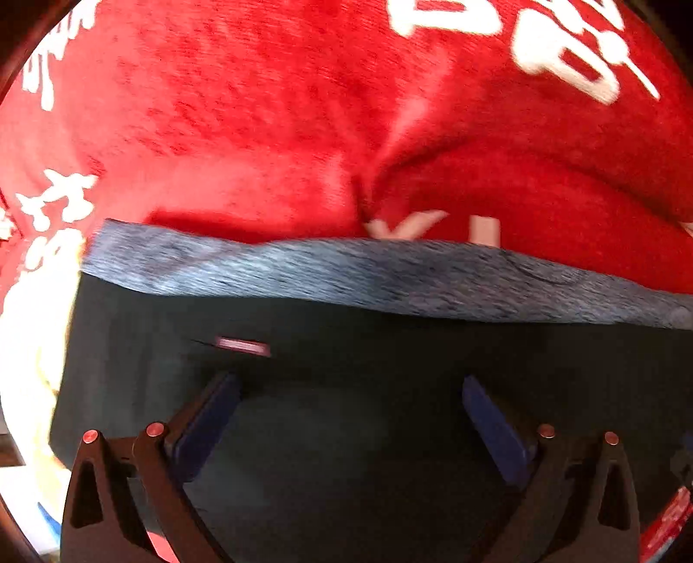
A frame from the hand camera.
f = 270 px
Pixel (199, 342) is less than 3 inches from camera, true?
no
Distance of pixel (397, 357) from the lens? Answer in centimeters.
I'd estimate 11.6 centimeters.
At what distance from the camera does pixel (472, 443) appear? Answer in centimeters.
10.1 centimeters or so.
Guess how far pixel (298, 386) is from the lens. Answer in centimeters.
11.4 centimeters, roughly.
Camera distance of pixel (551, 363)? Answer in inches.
Approximately 4.1 inches.
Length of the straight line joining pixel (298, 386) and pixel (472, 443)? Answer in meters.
Estimated: 0.085 meters.
